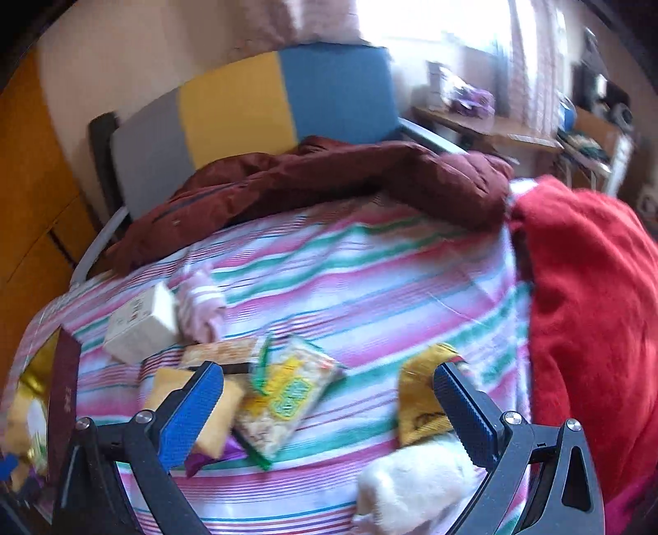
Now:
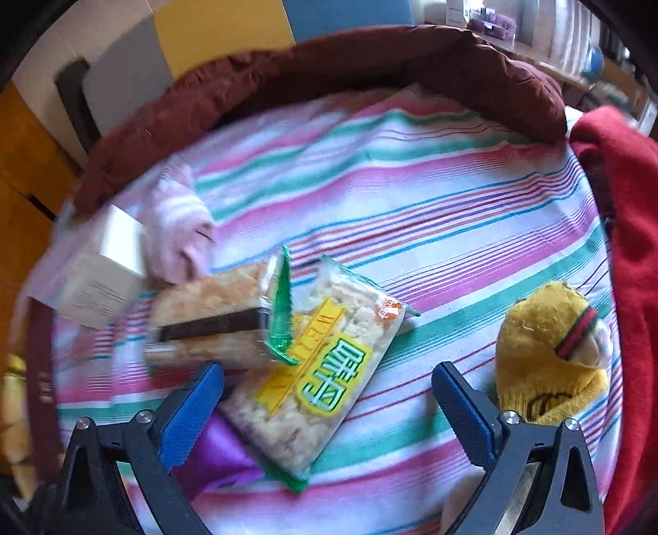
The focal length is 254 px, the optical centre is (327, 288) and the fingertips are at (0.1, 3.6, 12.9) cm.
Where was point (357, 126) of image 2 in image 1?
[327, 239]
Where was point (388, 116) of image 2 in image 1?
[350, 229]
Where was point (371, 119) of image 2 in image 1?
[337, 233]
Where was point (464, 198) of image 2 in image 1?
[396, 292]
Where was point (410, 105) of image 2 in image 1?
[369, 217]
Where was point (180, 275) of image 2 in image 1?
[204, 337]
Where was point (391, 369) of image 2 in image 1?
[329, 400]
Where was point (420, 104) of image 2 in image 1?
[378, 214]
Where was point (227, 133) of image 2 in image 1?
[235, 233]
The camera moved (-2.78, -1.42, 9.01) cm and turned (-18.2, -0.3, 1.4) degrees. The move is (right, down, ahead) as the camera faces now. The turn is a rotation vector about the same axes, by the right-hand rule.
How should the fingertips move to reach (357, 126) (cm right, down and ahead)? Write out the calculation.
In image 1: (327, 239)
Lens distortion: too large to triangulate
Depth ≈ 19.1 cm
Right of the camera ≈ 2.7 cm
Down from the camera ≈ -14.5 cm
From the fingertips = (right, down, depth) - fingertips = (2.7, -14.5, 19.1) - (0.1, 3.6, 12.9) = (2.6, -18.1, 6.2) cm
Between the fingers? no
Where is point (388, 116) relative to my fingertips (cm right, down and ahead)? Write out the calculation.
In image 1: (350, 229)
Lens distortion: too large to triangulate
Depth ≈ 18.7 cm
Right of the camera ≈ 5.5 cm
Down from the camera ≈ -15.7 cm
From the fingertips = (right, down, depth) - fingertips = (5.5, -15.7, 18.7) - (0.1, 3.6, 12.9) = (5.4, -19.3, 5.8) cm
Between the fingers? no
